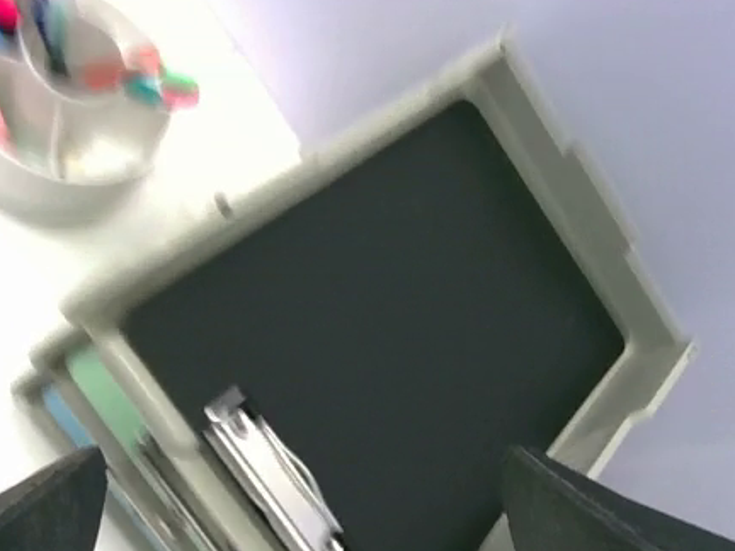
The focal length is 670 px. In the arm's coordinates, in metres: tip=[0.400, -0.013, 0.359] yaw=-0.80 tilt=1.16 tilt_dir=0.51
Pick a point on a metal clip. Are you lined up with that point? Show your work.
Metal clip: pixel (271, 473)
Going straight down, the gripper lands at: (41, 511)
Offset right in the image ≈ 0.066 m
Offset up in the image ≈ 0.012 m
Image right, in the arm's axes = (cos(yaw), sin(yaw)) = (cos(-0.80), sin(-0.80)) = (0.697, -0.717)
Image up, in the arm's axes = (-sin(yaw), cos(yaw)) = (0.717, 0.697)
Move = offset right × image right + offset up × image up = 0.066 × (0.697, -0.717) + 0.012 × (0.717, 0.697) = (0.055, -0.039) m
Goal = tip + move = (0.400, -0.013) + (0.055, -0.039) = (0.455, -0.052) m
Distance to move = √(0.055² + (-0.039)²) = 0.067 m
Lined up (within 0.02 m)? 0.067 ≥ 0.02, so no
